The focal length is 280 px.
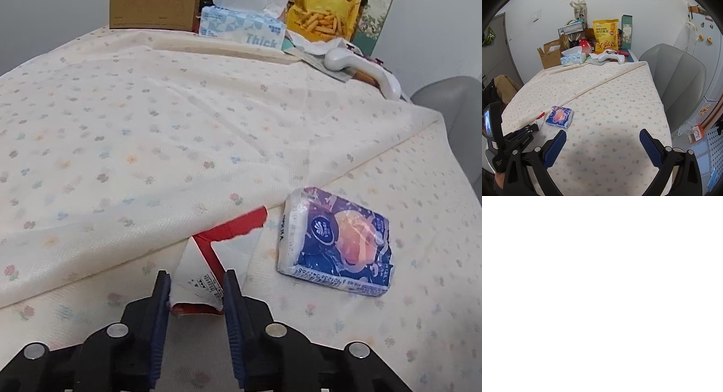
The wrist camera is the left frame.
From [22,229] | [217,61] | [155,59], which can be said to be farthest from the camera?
[217,61]

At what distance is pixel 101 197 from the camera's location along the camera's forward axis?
5.99 inches

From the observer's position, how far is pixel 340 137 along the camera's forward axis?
0.263m

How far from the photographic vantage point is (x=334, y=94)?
1.053 feet

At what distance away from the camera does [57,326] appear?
97 millimetres

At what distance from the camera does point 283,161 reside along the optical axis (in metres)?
0.215

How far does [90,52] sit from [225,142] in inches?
10.09

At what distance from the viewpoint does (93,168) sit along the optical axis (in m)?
0.167

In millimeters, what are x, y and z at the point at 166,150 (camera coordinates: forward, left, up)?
(195, 53, 34)

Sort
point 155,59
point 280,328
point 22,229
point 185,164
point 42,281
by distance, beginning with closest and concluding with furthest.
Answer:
point 280,328 < point 42,281 < point 22,229 < point 185,164 < point 155,59

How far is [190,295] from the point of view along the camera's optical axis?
4.96 inches

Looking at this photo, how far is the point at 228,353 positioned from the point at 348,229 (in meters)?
0.097

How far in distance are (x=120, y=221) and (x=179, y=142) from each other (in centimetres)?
8.9

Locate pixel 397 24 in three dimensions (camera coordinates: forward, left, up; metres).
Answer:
(0.705, -0.568, 0.581)

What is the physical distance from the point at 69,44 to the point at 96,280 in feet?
1.307

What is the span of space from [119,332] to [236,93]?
25.6 cm

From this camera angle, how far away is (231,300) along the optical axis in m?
0.100

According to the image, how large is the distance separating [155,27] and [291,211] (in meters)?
0.440

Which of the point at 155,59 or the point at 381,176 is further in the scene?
the point at 155,59

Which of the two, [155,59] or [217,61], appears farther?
[217,61]

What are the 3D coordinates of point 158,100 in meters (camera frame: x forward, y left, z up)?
(0.242, 0.075, 0.091)

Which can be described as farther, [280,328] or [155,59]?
[155,59]

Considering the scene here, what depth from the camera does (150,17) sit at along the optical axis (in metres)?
0.402
